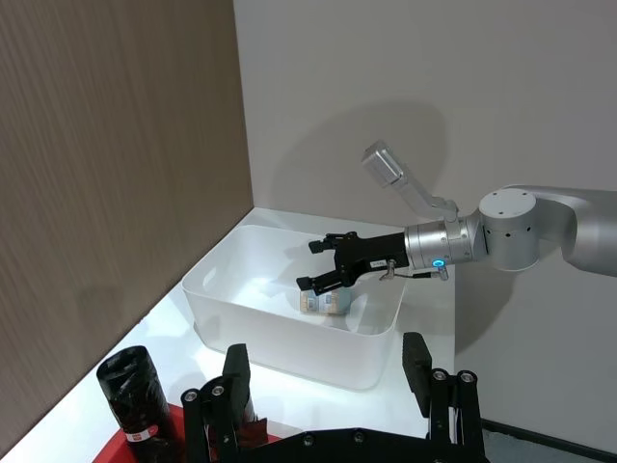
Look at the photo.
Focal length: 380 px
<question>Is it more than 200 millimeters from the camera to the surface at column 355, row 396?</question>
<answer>yes</answer>
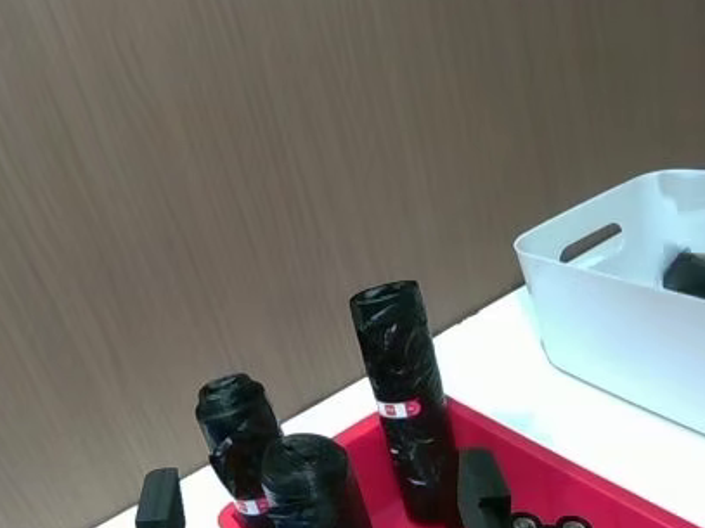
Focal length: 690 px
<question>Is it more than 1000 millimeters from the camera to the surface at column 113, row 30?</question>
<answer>no</answer>
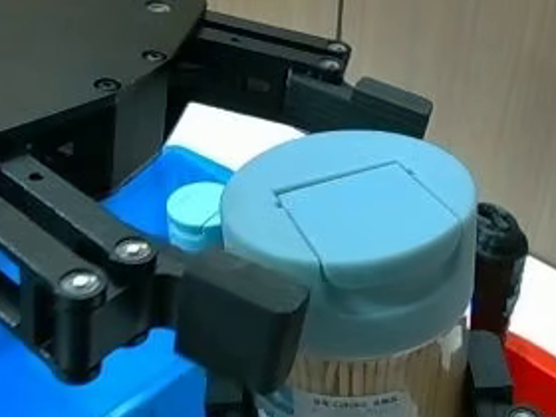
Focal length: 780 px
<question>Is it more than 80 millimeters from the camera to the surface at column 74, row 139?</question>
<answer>yes</answer>
